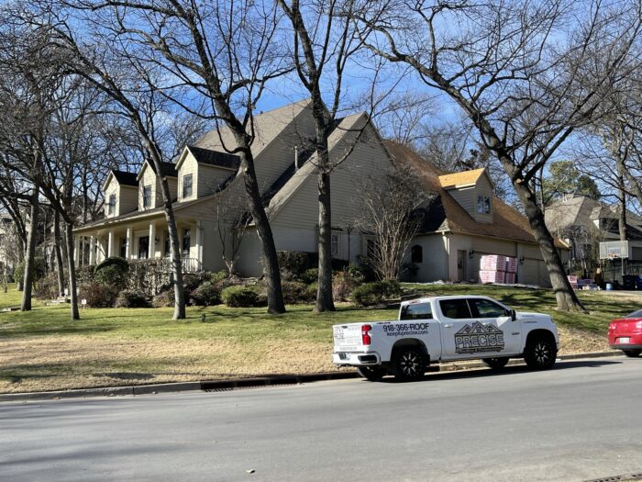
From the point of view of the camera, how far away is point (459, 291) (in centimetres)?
2664

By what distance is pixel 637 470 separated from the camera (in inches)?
220

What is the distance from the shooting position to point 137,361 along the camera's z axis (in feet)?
47.3

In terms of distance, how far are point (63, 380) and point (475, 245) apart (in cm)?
2605

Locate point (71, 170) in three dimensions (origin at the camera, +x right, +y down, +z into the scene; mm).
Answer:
(-10590, -3004, 25188)

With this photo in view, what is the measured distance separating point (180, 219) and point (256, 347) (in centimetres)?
1595

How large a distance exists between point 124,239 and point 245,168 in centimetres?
2058

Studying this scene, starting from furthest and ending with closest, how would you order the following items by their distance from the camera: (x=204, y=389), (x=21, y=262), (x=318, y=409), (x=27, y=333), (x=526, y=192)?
1. (x=21, y=262)
2. (x=526, y=192)
3. (x=27, y=333)
4. (x=204, y=389)
5. (x=318, y=409)

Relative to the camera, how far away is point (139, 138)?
25.9m

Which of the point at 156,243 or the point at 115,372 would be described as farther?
the point at 156,243

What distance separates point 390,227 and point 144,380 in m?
17.2

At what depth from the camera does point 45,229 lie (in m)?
50.8

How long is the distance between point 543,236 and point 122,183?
26.7 metres

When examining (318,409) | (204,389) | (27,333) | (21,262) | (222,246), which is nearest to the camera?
(318,409)

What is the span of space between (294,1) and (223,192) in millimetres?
12008

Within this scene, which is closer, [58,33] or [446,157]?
[58,33]

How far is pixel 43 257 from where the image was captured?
47.2m

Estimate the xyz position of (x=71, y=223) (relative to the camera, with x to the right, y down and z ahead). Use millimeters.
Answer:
(-9460, -662, 22500)

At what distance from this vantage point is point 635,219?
62875 mm

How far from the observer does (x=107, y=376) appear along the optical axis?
43.0 feet

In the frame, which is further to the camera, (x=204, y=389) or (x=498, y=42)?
(x=498, y=42)

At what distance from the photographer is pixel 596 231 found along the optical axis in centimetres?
5328

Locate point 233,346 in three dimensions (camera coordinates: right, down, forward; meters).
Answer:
(-2.37, 2.85, 16.02)
